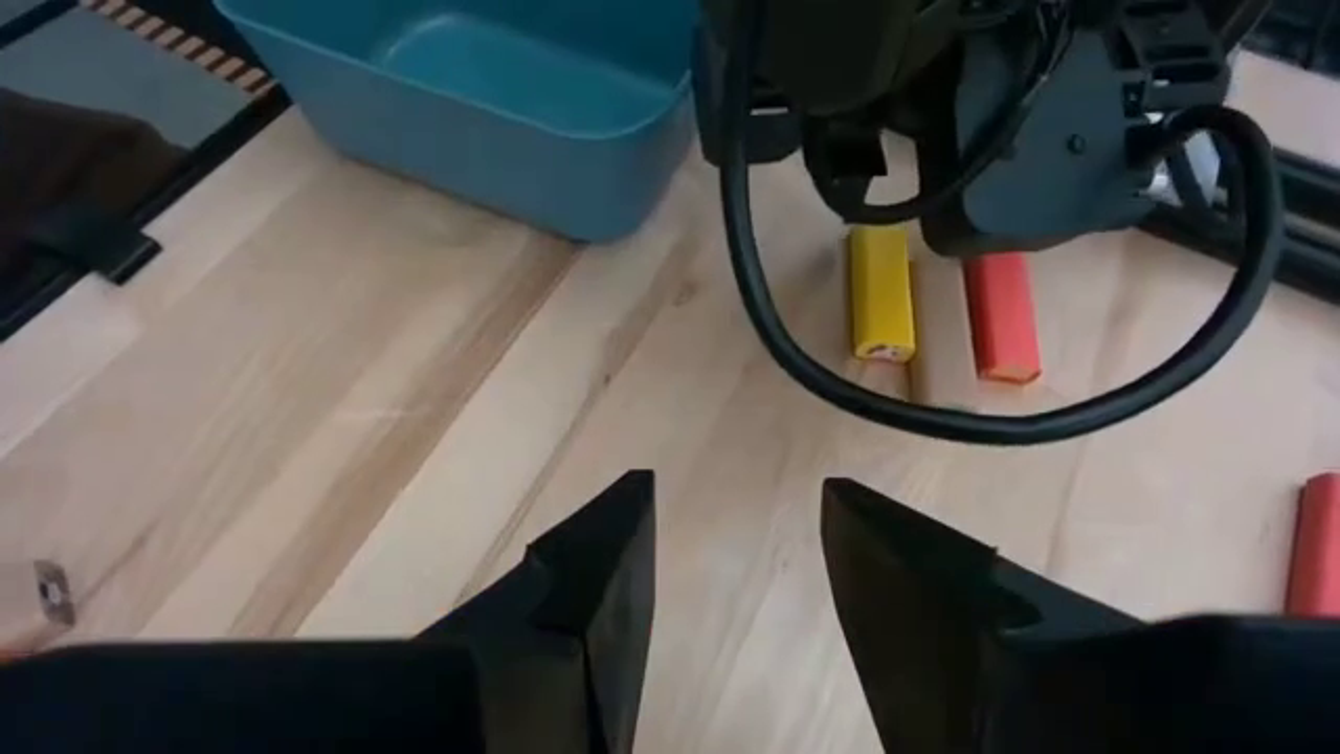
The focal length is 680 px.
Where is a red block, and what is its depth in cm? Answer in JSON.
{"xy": [997, 285], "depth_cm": 31.1}
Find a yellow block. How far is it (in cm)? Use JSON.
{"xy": [876, 244], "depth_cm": 31.9}
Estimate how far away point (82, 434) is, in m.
0.265
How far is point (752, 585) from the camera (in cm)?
25.4
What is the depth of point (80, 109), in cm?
34.3
